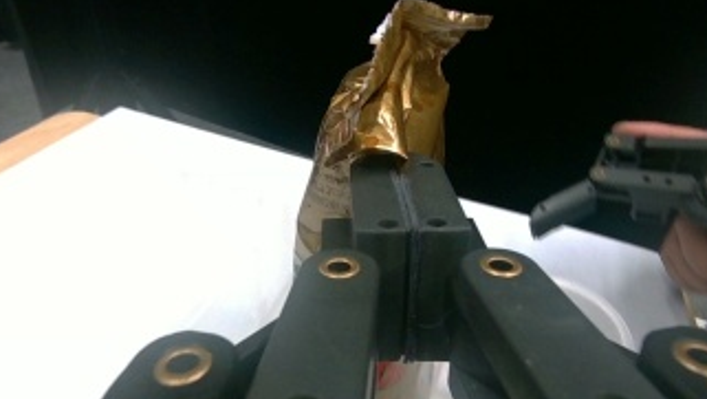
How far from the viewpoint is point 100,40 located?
1.313 meters

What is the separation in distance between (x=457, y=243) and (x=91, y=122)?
1.622 feet

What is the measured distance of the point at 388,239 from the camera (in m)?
0.085

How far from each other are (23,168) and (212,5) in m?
0.785

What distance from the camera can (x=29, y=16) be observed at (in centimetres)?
124.3

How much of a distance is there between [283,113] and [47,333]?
890mm

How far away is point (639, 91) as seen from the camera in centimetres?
72.6

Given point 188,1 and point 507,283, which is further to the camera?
point 188,1

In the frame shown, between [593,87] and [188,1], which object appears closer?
[593,87]

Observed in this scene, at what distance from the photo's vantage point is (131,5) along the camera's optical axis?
3.926 ft

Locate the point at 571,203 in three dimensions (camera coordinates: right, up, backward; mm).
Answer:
(121, -2, -261)

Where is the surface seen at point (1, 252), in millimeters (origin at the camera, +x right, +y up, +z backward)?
(-239, -36, -323)

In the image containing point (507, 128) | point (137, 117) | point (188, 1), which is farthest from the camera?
point (188, 1)

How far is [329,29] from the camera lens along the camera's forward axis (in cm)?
95.0

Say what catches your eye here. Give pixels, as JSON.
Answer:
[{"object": "pouch", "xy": [379, 131]}]

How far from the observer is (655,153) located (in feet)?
0.825

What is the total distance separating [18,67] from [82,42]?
102.2cm

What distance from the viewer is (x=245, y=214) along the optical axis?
375 mm
